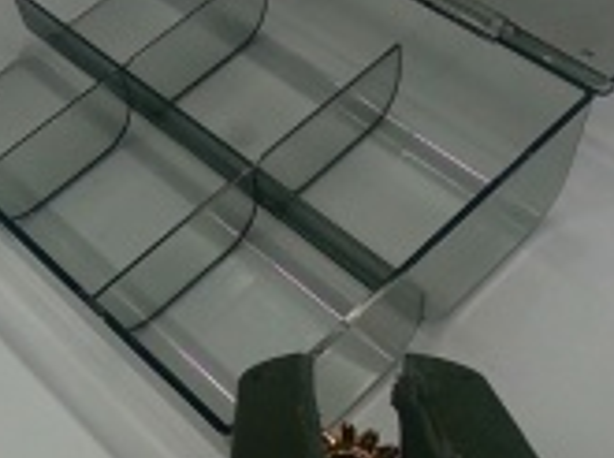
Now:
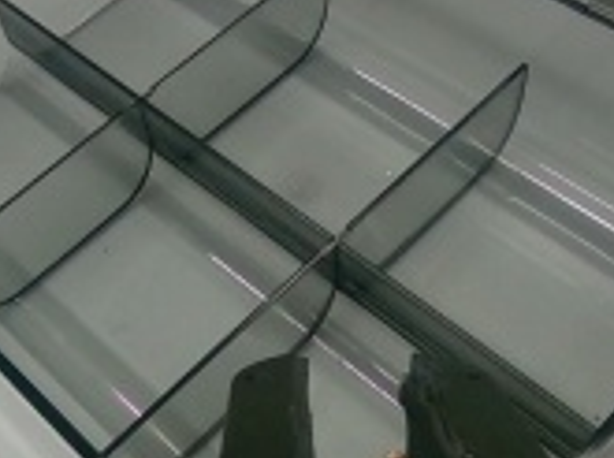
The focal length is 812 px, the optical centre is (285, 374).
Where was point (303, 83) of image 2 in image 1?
[248, 60]
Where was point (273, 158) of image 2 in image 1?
[224, 115]
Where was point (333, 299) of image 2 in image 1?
[256, 212]
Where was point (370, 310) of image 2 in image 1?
[287, 223]
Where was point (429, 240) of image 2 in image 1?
[332, 173]
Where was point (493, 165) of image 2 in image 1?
[381, 121]
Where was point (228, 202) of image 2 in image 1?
[187, 146]
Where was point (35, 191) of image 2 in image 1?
[43, 132]
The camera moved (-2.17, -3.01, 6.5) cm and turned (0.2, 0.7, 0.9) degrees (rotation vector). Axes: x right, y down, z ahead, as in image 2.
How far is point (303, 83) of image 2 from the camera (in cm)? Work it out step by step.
In image 1: (248, 60)
Lens distortion: small
Without the rotation = (248, 60) rotated by (-0.2, -0.7, -0.9) degrees = (233, 64)
Parallax in x = 233 - 303 = -70 px
Pixels from centre = 233 - 285 = -52 px
Depth = (focal length * move right - pixels from centre * move ahead) / parallax = (812 * (-2.17) - (-52) * 6.5) / (-70) = (-1762.04 - (-338)) / (-70) = -1424.04 / (-70) = 20.3 cm
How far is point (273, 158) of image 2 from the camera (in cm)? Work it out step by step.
In image 1: (224, 115)
Lens distortion: small
Without the rotation = (224, 115) rotated by (-0.2, -0.7, -0.9) degrees = (210, 119)
Parallax in x = 210 - 273 = -63 px
Pixels from centre = 210 - 285 = -75 px
Depth = (focal length * move right - pixels from centre * move ahead) / parallax = (812 * (-2.17) - (-75) * 6.5) / (-63) = (-1762.04 - (-487.5)) / (-63) = -1274.54 / (-63) = 20.2 cm
